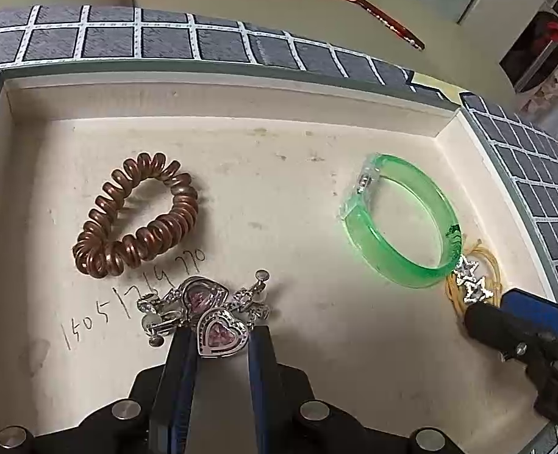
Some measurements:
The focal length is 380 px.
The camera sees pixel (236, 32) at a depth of 25.7 cm.
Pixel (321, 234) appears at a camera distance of 17.5 cm.
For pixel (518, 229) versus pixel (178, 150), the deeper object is pixel (518, 229).
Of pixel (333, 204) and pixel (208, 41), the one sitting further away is pixel (208, 41).
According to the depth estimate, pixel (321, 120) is 21.9 cm from the camera.
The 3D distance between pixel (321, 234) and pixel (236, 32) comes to 17.7 cm.
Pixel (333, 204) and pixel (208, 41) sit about 15.1 cm from each other.
